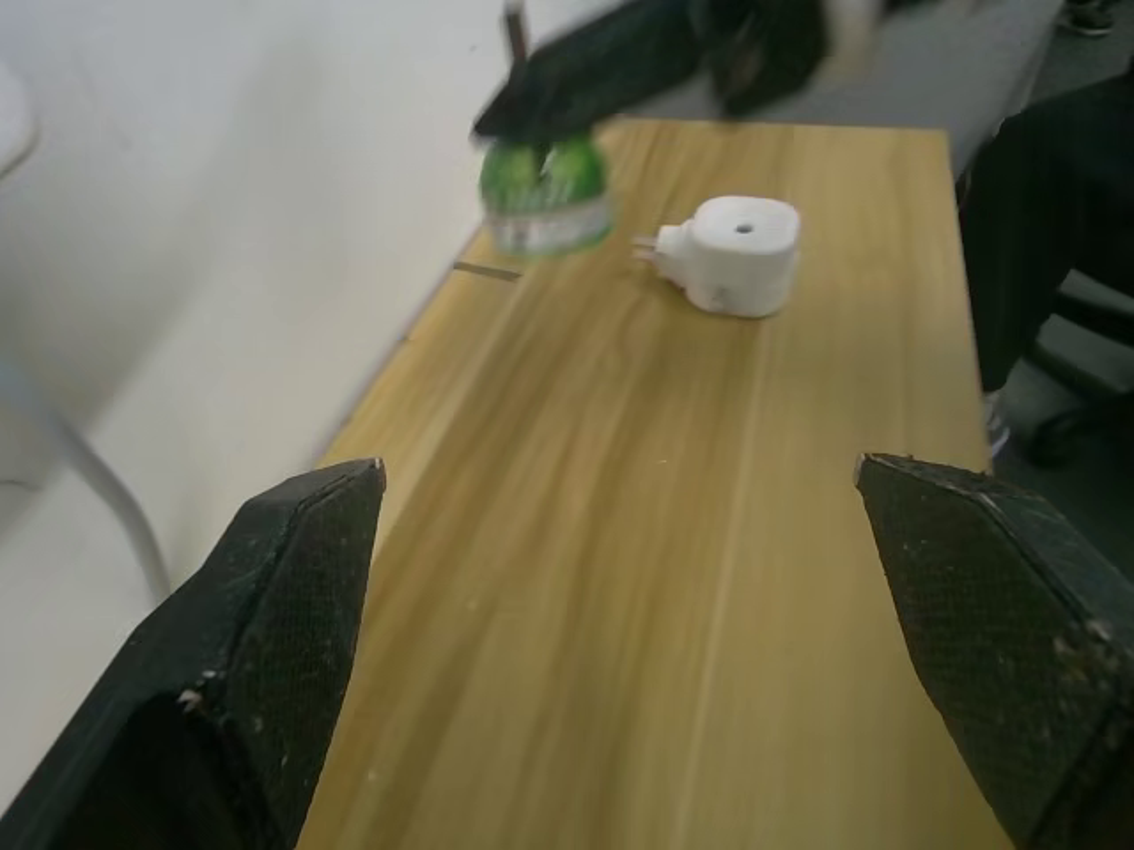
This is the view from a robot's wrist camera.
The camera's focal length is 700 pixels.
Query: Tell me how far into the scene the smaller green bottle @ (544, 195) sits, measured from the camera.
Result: 22.5 cm
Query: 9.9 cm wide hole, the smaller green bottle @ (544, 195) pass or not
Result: yep
